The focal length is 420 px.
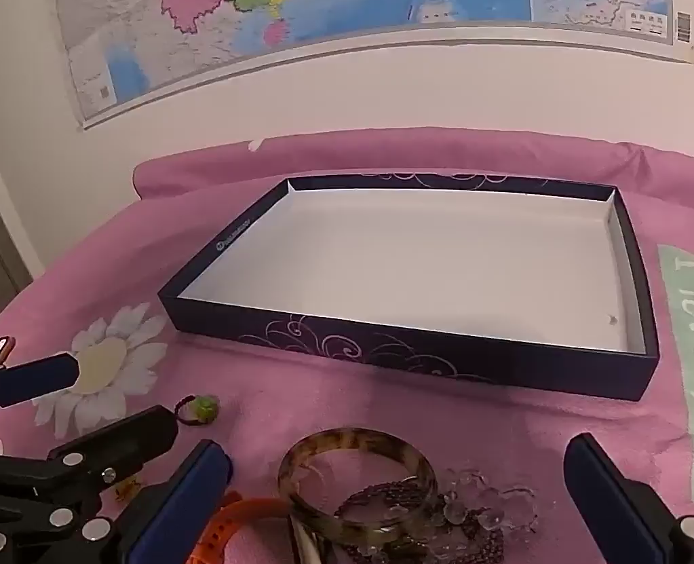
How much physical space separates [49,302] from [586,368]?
49.2 cm

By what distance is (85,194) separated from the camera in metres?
0.80

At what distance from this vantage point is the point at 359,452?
17.6cm

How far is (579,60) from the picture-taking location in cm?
30.1

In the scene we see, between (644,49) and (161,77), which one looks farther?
(161,77)

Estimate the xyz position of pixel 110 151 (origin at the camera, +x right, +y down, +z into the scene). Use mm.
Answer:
(-450, -255, 672)

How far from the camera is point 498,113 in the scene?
0.37 meters

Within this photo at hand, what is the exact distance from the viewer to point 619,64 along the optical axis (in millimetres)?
282

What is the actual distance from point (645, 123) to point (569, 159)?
90 mm

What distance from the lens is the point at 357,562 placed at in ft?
0.43

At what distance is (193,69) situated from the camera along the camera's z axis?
49.2 centimetres

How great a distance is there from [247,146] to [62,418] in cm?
39.3

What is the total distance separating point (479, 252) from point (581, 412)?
0.14 meters

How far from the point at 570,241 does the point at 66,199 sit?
3.474 ft

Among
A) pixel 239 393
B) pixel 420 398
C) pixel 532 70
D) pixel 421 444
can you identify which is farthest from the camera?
pixel 532 70

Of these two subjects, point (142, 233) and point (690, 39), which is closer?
point (690, 39)

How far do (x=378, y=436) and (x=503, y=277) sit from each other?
13.8 centimetres

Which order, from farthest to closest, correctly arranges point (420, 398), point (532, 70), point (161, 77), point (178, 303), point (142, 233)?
point (161, 77)
point (142, 233)
point (532, 70)
point (178, 303)
point (420, 398)

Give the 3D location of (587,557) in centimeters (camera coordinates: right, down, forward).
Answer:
(8.7, 10.1, 10.9)

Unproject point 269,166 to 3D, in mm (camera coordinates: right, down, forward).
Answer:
(-97, -143, 498)

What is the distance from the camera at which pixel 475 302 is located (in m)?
0.24

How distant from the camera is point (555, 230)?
284 millimetres

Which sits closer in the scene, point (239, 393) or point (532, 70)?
point (239, 393)
